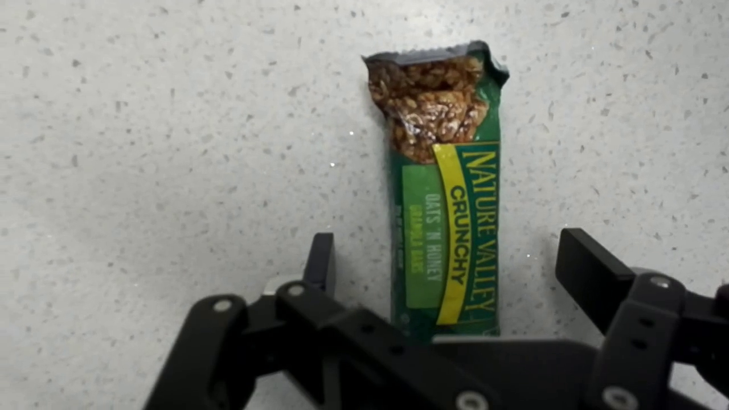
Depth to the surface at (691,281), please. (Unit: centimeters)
17.9 cm

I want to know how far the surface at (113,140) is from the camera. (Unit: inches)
6.4 in

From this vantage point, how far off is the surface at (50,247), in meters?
0.169 m

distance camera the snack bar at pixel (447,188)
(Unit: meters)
0.149 m

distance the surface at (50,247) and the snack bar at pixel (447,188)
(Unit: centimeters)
15.9 cm

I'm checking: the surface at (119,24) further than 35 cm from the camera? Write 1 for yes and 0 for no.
0

